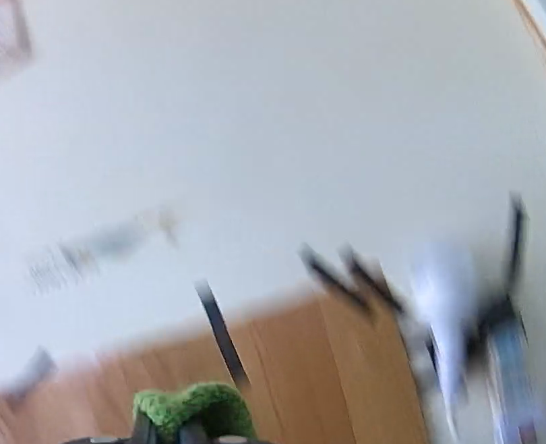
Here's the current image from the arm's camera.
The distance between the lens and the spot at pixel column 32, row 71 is 71.7cm.
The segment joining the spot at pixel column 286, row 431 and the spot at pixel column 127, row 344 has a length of 23.1cm.
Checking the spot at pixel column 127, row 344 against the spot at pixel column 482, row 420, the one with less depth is the spot at pixel column 482, row 420.
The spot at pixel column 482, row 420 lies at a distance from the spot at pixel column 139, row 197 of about 51.3cm.
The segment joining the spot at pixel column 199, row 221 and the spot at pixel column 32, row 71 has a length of 38.9cm.
